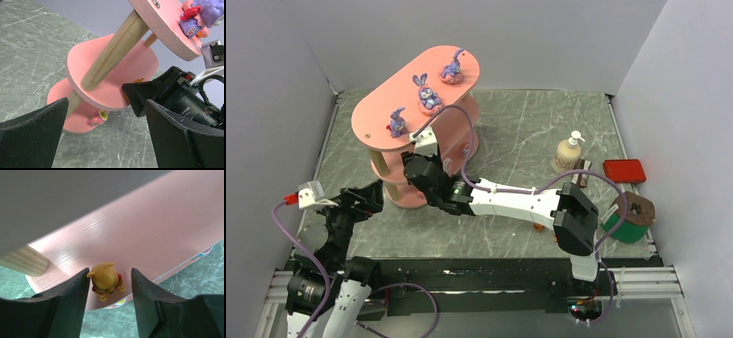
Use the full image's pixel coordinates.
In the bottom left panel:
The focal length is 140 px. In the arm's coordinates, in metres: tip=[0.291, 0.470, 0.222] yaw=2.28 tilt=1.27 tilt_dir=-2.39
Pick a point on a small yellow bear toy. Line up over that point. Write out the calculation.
Small yellow bear toy: at (104, 278)
Where the gripper would land: (109, 270)
Gap right in the picture ≈ 0.001 m
Gap up in the picture ≈ -0.016 m
Picture right, in the arm's axes = (cos(yaw), sin(yaw)) = (cos(2.28), sin(2.28)) = (-0.651, 0.759)
Picture up, in the arm's axes = (-sin(yaw), cos(yaw)) = (-0.759, -0.651)
Move = gap right · picture right + gap up · picture up = 0.001 · (-0.651, 0.759) + (-0.016) · (-0.759, -0.651) = (0.011, 0.011) m
New position = tip + move = (0.291, 0.470) + (0.011, 0.011) = (0.302, 0.481) m
Distance to move = √(0.011² + 0.011²) = 0.016 m
Lined up to begin with (within 0.02 m)? 0.016 < 0.02, so yes
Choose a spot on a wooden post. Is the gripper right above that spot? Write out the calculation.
Wooden post: at (24, 262)
Where the gripper would land: (109, 270)
Gap right in the picture ≈ -0.084 m
Gap up in the picture ≈ 0.004 m
Picture right, in the arm's axes = (cos(yaw), sin(yaw)) = (cos(2.28), sin(2.28)) = (-0.651, 0.759)
Picture up, in the arm's axes = (-sin(yaw), cos(yaw)) = (-0.759, -0.651)
Move = gap right · picture right + gap up · picture up = -0.084 · (-0.651, 0.759) + 0.004 · (-0.759, -0.651) = (0.052, -0.066) m
New position = tip + move = (0.291, 0.470) + (0.052, -0.066) = (0.343, 0.404) m
Distance to move = √(0.052² + (-0.066)²) = 0.084 m
Lined up (within 0.02 m)? 0.084 ≥ 0.02, so no
